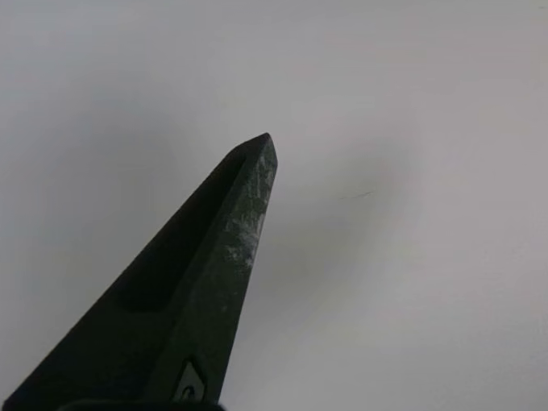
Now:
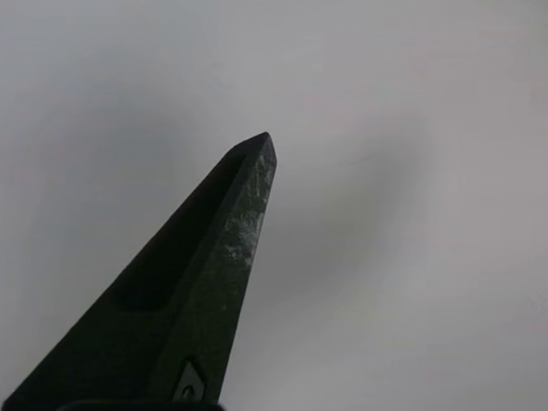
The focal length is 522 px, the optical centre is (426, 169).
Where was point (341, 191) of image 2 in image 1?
[333, 201]
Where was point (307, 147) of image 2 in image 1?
[303, 158]
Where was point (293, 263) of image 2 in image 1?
[285, 267]
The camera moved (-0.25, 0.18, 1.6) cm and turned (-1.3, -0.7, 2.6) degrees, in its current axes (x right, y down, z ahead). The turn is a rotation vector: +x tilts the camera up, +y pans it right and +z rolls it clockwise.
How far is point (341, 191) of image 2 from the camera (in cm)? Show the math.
Match in image 1: (333, 201)
Lens distortion: small
Corrected for the turn = (333, 201) rotated by (1.3, 0.7, -2.6) degrees = (341, 193)
Disparity in y = 193 - 191 = 2 px, too small to triangulate
Depth ~ 25.2 cm
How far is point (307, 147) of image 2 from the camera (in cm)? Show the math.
Match in image 1: (303, 158)
Lens distortion: small
Corrected for the turn = (303, 158) rotated by (1.3, 0.7, -2.6) degrees = (309, 152)
Disparity in y = 152 - 147 = 5 px, too small to triangulate
Depth ~ 25.6 cm
